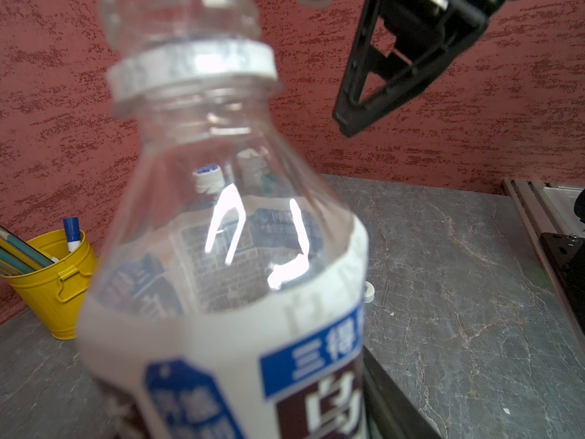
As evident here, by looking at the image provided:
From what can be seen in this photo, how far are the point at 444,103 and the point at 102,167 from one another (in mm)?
755

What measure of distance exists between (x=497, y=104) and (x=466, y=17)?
22.45 inches

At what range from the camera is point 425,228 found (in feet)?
1.600

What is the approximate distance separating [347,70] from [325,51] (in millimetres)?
570

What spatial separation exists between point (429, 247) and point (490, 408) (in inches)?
9.14

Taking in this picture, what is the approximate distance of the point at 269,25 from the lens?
2.135 feet

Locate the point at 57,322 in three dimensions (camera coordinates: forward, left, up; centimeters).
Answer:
(30.6, 31.1, -12.8)

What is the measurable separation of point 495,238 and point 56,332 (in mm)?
699

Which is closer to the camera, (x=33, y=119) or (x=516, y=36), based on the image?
(x=33, y=119)

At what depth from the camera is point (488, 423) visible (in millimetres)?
246

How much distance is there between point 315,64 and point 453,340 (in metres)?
0.635

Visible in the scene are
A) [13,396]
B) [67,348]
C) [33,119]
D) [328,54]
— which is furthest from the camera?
[328,54]

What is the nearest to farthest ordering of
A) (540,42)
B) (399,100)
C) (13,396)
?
(399,100)
(13,396)
(540,42)

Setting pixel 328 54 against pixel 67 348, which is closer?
pixel 67 348

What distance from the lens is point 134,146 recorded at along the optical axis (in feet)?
1.717

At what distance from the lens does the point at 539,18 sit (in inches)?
18.71

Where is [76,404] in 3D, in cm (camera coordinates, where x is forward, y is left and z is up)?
(26.0, 24.3, -19.4)

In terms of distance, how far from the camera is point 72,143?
0.418 meters

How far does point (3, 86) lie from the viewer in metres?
0.329

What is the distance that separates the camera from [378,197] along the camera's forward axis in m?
0.592

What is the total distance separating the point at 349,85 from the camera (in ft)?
0.514

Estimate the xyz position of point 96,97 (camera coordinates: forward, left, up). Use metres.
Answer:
(0.438, 0.371, 0.216)

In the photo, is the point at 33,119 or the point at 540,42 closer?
the point at 33,119
